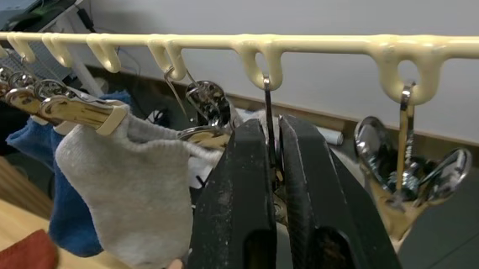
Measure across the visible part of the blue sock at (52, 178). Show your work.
True size ≈ 12.7 cm
Opposite edges: (27, 123), (87, 255)
Size in pixels = sqrt((87 - 27)^2 + (255 - 123)^2) = 145 px
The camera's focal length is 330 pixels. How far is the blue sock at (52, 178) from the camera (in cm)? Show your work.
Depth = focal length * true size / size in pixels = 330 * 12.7 / 145 = 28.9 cm
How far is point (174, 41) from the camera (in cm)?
14.2
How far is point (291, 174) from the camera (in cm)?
7.7
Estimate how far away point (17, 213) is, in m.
0.397
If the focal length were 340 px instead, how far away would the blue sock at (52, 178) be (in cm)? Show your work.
Depth = focal length * true size / size in pixels = 340 * 12.7 / 145 = 29.8 cm
